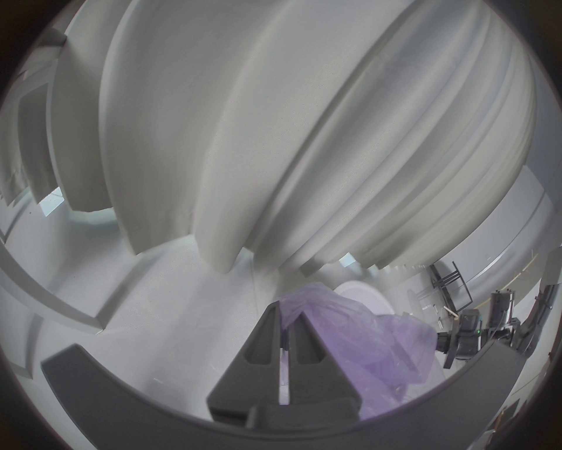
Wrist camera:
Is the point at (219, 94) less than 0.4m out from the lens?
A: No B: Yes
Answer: B: Yes
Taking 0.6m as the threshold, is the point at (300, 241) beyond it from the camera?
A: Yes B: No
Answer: B: No
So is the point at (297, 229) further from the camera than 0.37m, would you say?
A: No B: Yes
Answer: A: No
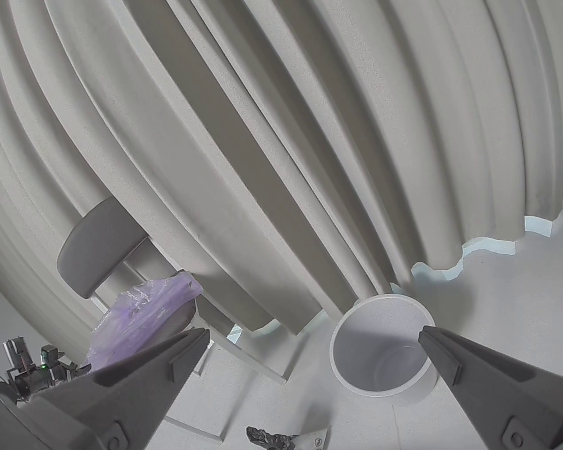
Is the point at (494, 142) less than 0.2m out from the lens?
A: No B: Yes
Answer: A: No
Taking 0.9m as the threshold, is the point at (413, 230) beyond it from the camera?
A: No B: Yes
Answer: A: No
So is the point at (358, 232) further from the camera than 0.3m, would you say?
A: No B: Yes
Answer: B: Yes
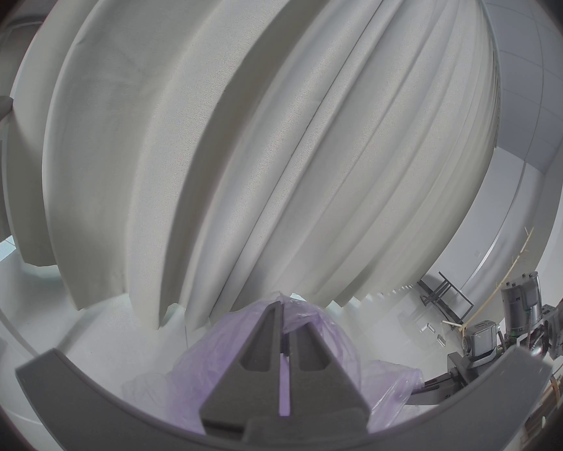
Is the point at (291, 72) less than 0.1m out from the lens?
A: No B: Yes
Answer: A: No
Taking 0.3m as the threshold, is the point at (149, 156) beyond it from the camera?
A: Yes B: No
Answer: B: No
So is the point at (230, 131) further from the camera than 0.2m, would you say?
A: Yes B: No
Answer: A: Yes
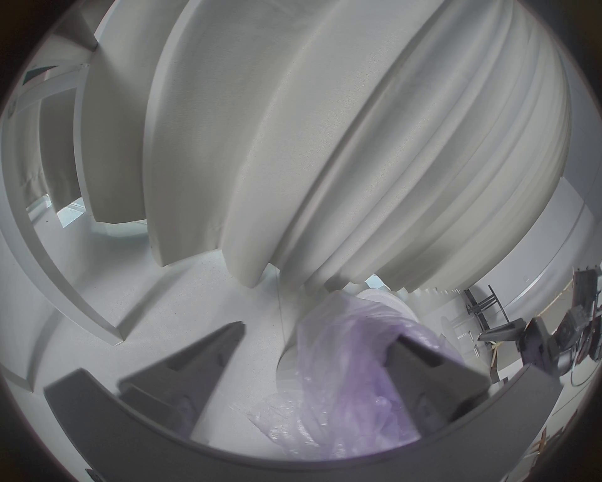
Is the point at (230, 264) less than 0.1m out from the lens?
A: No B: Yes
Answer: A: No
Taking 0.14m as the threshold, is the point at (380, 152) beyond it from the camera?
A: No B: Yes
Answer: B: Yes
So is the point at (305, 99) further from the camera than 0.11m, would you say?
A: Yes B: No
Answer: A: Yes
